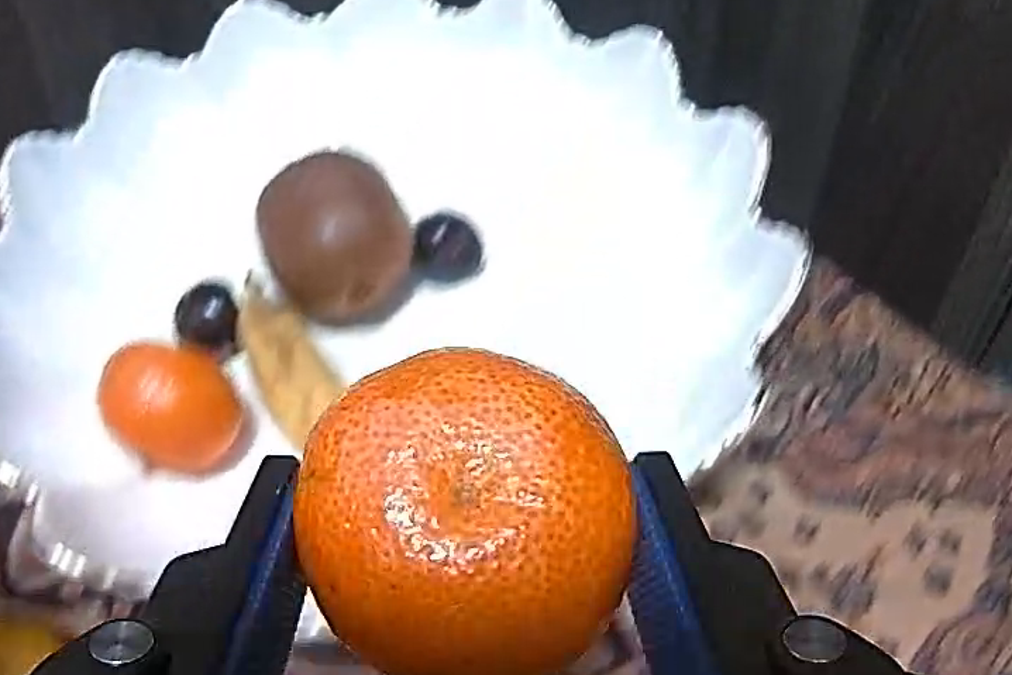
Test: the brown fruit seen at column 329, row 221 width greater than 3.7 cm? Yes.
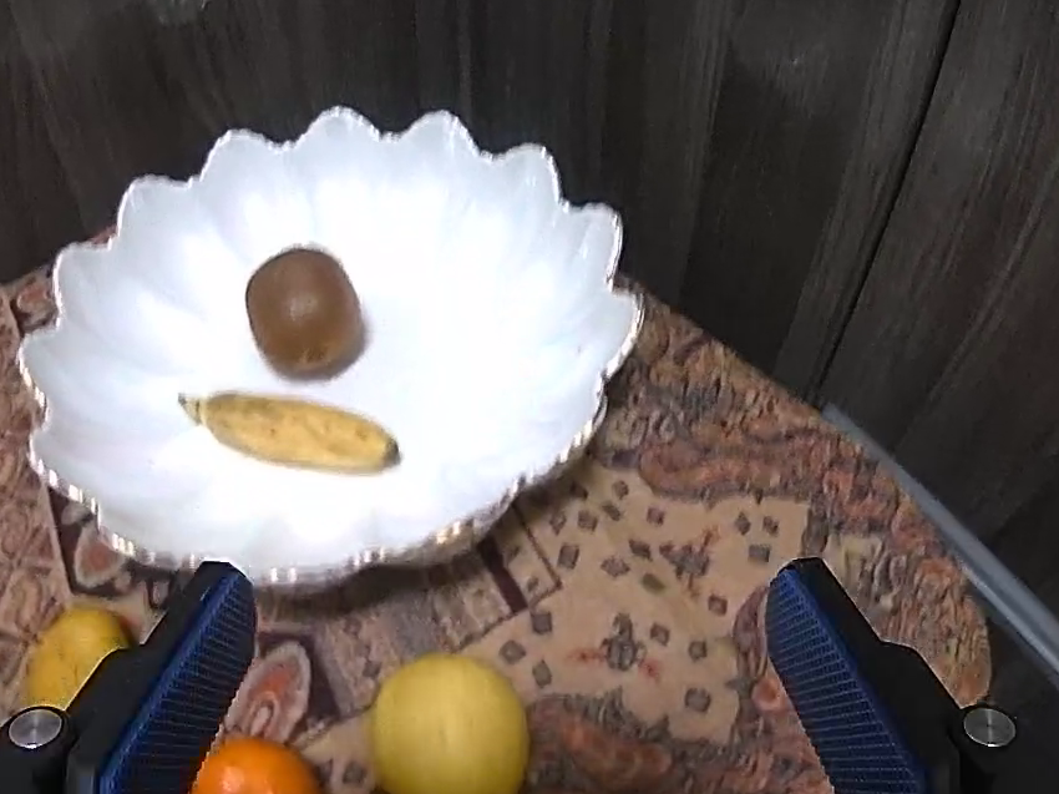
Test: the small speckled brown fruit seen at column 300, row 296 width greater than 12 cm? No.
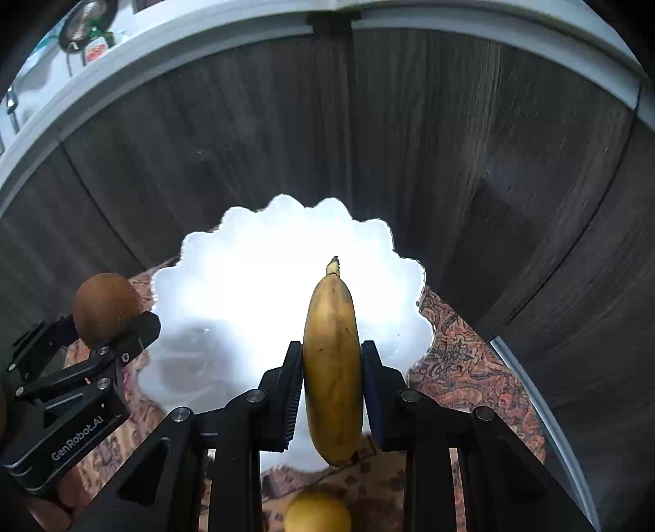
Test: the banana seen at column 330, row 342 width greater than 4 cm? No.
